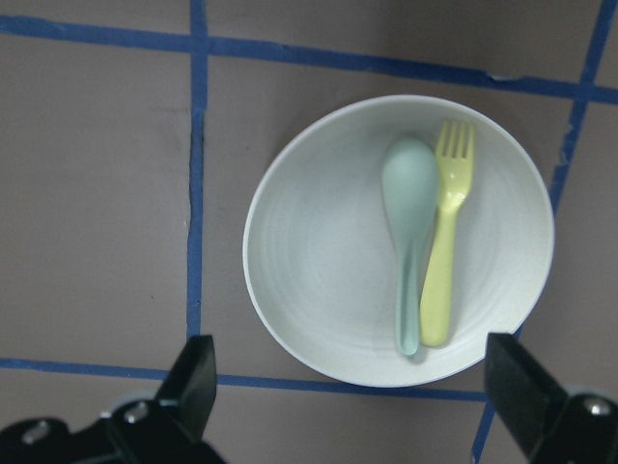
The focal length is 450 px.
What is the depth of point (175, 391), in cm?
10.9
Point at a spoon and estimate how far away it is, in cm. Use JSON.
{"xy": [410, 178], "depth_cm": 28.0}
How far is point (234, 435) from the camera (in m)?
0.37
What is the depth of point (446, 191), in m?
0.29
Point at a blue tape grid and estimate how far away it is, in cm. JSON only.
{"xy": [196, 43], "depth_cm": 26.2}
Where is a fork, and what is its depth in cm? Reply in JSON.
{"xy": [456, 140], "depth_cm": 27.7}
